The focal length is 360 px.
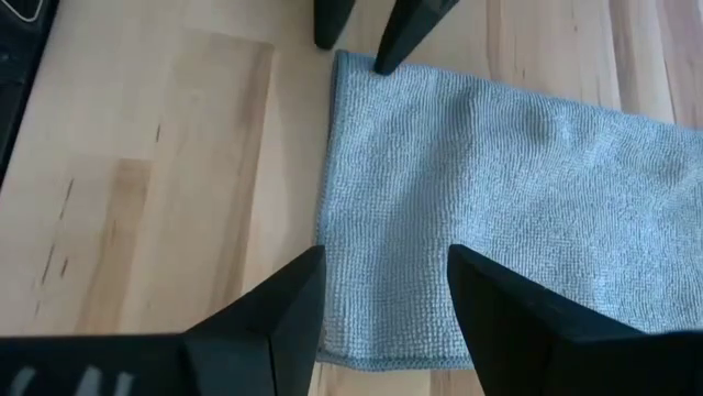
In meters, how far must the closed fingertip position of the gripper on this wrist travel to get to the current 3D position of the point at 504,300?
0.042

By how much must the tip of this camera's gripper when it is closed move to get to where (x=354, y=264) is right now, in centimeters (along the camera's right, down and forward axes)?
(-1.0, 1.1, 5.5)

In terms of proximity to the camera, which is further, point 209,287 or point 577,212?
point 577,212

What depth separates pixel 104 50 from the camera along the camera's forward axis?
15.8cm

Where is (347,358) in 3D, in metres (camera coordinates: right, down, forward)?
(-0.003, 0.068, 0.152)

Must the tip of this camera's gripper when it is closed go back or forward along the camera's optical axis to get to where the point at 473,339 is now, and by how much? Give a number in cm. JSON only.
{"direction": "back", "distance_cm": 2.1}

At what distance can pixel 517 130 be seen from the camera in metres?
0.203

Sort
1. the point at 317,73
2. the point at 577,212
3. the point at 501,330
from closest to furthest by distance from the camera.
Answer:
the point at 501,330, the point at 317,73, the point at 577,212

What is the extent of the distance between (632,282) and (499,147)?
0.354 ft

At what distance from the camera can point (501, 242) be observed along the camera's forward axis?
0.185m

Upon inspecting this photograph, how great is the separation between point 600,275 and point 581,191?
48 millimetres

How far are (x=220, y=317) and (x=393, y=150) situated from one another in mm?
135

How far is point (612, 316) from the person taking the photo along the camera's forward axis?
0.191 meters

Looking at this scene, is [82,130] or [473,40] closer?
[82,130]

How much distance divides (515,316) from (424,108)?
0.463 feet

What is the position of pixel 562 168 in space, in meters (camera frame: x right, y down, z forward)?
(0.121, -0.018, 0.206)

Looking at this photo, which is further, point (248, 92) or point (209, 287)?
point (248, 92)

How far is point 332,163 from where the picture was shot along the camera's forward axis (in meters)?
0.173

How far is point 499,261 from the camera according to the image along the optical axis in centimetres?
18.1

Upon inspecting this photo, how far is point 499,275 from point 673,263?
0.204 metres

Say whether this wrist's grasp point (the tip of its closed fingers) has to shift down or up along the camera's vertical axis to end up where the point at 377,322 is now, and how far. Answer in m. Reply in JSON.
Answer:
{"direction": "down", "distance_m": 0.036}

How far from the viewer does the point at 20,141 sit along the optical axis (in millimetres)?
143

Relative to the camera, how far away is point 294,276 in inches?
3.19

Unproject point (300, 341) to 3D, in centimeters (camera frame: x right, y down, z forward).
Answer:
(-1.1, 3.0, 7.4)

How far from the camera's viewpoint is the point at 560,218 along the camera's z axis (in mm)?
199

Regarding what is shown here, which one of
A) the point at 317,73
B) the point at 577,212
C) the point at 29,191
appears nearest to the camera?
the point at 29,191

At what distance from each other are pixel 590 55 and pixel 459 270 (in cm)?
21.7
